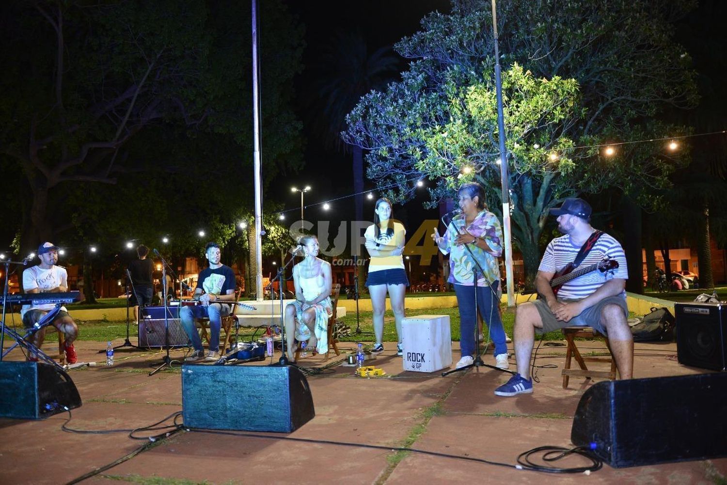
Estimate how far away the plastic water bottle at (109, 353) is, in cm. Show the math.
Endpoints: (110, 341), (110, 366)
Physical size ~ 29.7 cm
Size in the image = 366 - 341 = 25 px
Focal length ~ 570 px
Depth = focal length * physical size / size in the image = 570 * 29.7 / 25 = 677.2 cm
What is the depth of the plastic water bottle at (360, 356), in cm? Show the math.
Endpoints: (359, 342), (360, 367)
Physical size ~ 25.5 cm
Size in the image = sqrt((360 - 359)**2 + (367 - 342)**2) = 25 px
Depth = focal length * physical size / size in the image = 570 * 25.5 / 25 = 581.4 cm
